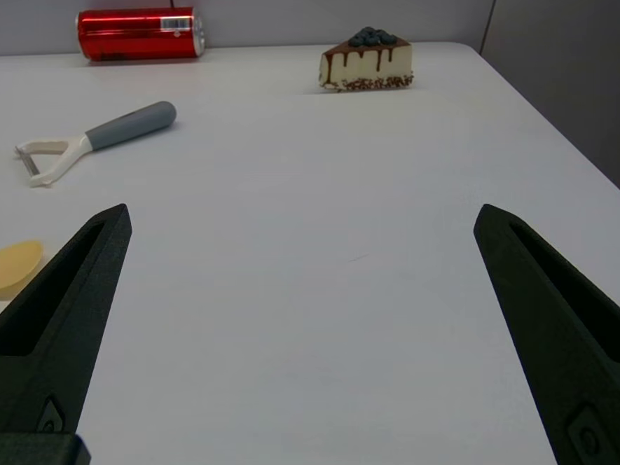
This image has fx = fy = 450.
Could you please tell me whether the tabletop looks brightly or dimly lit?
Fairly brightly lit
Along the optical axis, what's the offset from the spot at pixel x=462, y=410 to the spot at pixel x=379, y=312? Reply in plain English.
The spot at pixel x=379, y=312 is more remote from the camera than the spot at pixel x=462, y=410 by 4.2 cm.
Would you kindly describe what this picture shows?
A gripper's two dark fingers frame a white table holding a red can on its side, a peeler, a slice of cake topped with dark berries, and a partly visible yellow object.
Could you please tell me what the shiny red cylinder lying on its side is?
A drink can
What's the distance between the spot at pixel x=245, y=29 and the peeler at x=94, y=141? Reply in plain English.
The estimated distance from the peeler at x=94, y=141 to the spot at pixel x=245, y=29 is 32.1 cm.
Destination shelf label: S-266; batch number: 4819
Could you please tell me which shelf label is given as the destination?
The destination shelf label is S-266.
